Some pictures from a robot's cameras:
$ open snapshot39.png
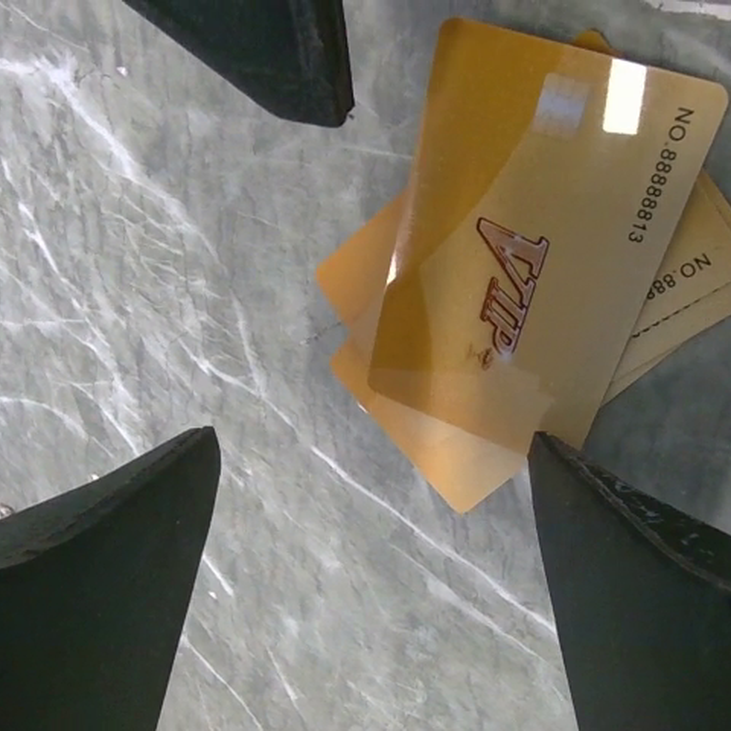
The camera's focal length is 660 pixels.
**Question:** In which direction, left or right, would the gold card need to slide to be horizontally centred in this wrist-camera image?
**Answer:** Left

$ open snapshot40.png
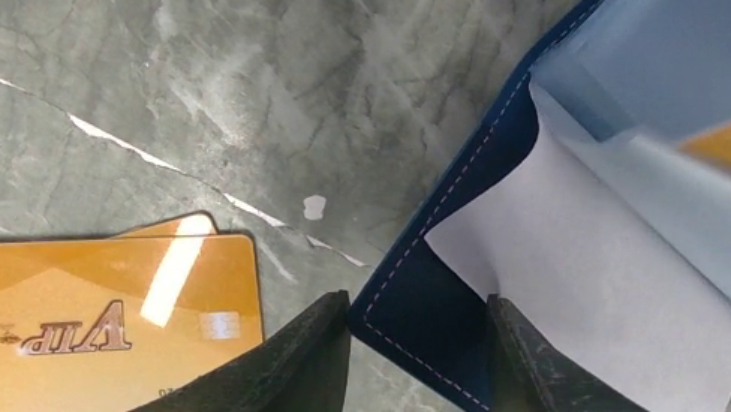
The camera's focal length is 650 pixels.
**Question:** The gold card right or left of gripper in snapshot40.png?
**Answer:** Left

